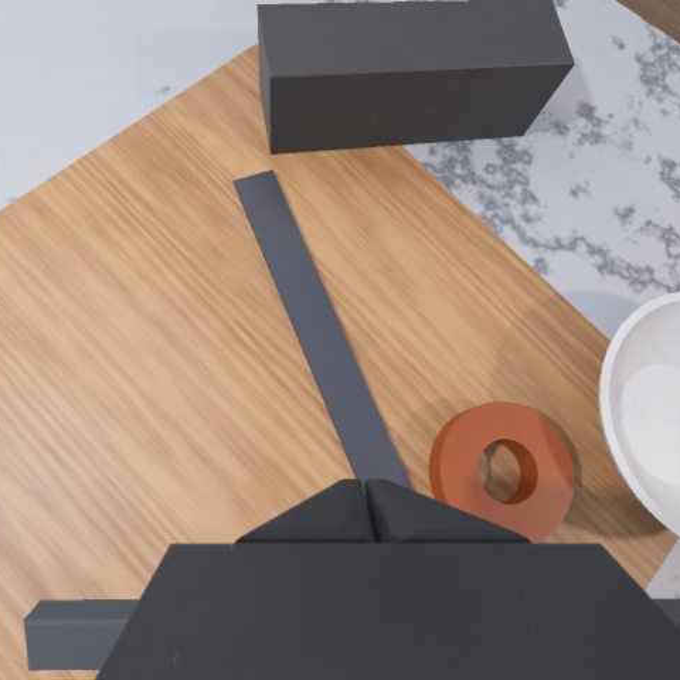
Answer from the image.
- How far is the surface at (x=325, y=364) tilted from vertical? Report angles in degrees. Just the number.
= 90
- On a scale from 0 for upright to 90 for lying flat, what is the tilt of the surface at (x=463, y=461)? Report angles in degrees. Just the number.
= 90
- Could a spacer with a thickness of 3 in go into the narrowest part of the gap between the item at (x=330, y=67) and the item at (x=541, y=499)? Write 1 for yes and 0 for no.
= 1
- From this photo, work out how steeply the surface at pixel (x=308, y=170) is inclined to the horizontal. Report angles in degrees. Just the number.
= 0
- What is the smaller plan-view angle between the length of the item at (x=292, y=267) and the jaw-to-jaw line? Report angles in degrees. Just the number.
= 66
